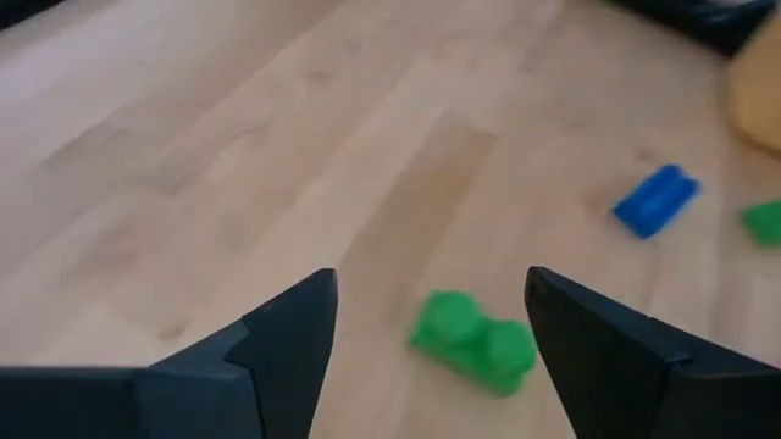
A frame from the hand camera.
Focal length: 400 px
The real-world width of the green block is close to 3 centimetres.
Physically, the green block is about 6 centimetres in length.
